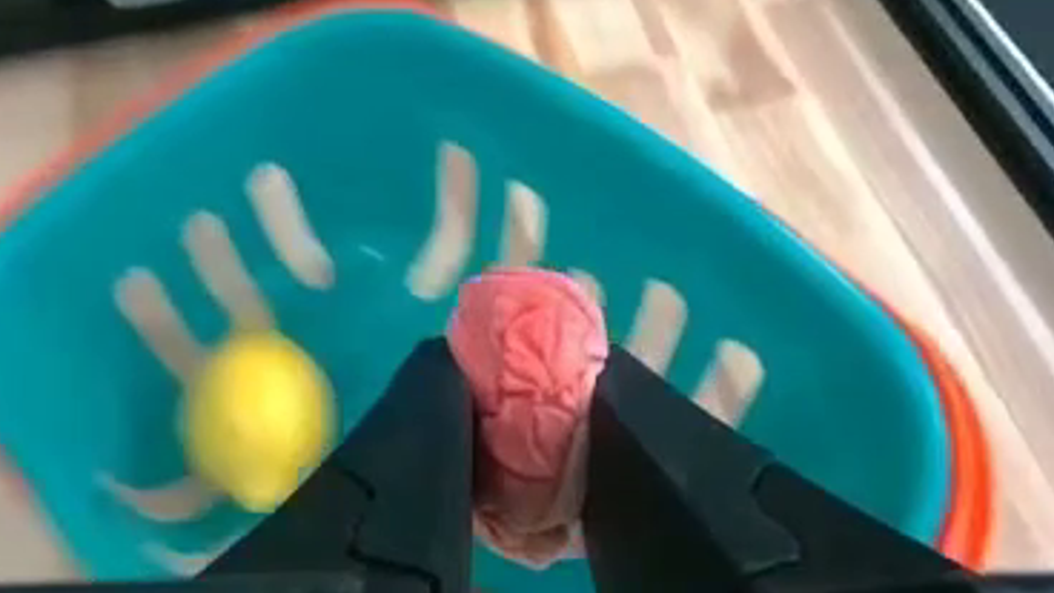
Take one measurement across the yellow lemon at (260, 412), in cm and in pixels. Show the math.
True size: about 4.5 cm
Edge pixels: (213, 482), (302, 352)
Size in the image = sqrt((302 - 213)^2 + (482 - 352)^2) = 158 px
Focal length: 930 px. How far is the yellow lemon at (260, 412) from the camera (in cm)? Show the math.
Depth = focal length * true size / size in the image = 930 * 4.5 / 158 = 26.5 cm
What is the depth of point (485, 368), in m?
0.095
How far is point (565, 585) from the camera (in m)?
0.273
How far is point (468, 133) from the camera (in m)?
0.286
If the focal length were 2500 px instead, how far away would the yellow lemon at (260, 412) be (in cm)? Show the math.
Depth = focal length * true size / size in the image = 2500 * 4.5 / 158 = 71.2 cm
